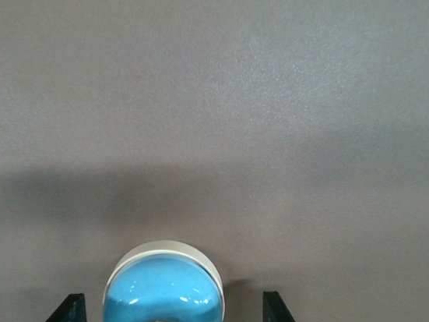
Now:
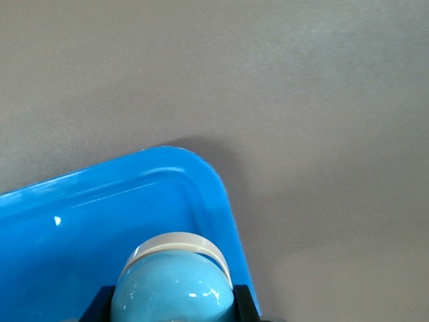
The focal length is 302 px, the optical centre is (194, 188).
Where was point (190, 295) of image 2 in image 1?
moved
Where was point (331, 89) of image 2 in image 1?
out of view
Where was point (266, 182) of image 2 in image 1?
out of view
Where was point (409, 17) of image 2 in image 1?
out of view
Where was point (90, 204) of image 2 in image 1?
out of view
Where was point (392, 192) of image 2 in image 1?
[68, 60]
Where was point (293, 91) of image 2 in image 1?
out of view
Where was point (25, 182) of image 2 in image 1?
out of view
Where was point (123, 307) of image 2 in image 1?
moved
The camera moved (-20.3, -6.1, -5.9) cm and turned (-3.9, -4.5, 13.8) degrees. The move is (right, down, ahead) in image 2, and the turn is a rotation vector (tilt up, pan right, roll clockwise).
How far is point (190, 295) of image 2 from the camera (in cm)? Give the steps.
Match in image 1: it moved, so can't triangulate
Depth: about 12.3 cm
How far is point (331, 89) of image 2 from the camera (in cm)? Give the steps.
Match in image 1: out of view, so can't triangulate
Depth: about 19.3 cm
